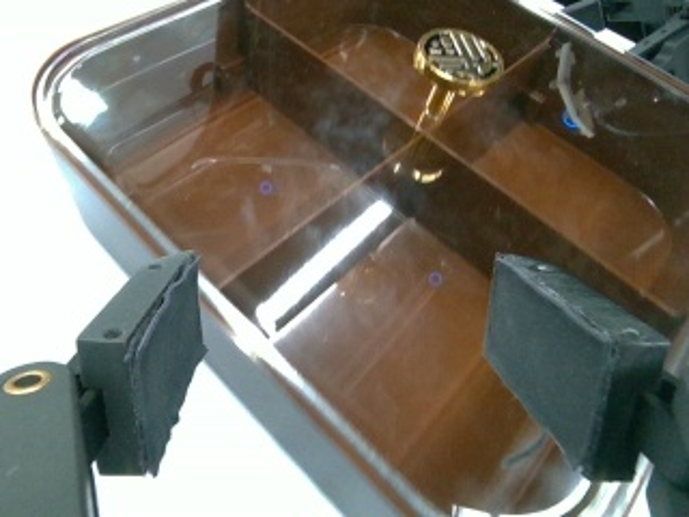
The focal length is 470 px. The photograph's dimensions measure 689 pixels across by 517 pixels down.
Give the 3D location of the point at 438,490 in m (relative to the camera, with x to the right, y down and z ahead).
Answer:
(0.035, 0.088, 0.180)

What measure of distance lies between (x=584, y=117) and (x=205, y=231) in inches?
8.82

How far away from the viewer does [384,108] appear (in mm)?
220

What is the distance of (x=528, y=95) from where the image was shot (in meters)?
0.288

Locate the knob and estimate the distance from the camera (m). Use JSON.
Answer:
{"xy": [459, 54], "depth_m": 0.178}

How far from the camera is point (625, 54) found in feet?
0.832

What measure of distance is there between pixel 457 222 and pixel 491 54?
7.6cm

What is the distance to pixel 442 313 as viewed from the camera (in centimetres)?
22.1

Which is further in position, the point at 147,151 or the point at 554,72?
the point at 554,72

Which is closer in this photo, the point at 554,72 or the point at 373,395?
the point at 373,395

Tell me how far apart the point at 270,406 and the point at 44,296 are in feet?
0.388

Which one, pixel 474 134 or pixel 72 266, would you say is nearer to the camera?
pixel 72 266

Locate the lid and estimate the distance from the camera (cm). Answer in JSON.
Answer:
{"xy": [332, 205], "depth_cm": 21.5}

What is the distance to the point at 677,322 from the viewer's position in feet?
0.597

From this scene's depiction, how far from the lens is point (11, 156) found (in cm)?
22.5

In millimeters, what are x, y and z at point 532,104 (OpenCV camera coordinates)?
(114, -94, 295)

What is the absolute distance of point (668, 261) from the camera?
250 millimetres

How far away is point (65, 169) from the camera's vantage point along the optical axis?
0.165 metres

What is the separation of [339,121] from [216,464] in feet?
0.563
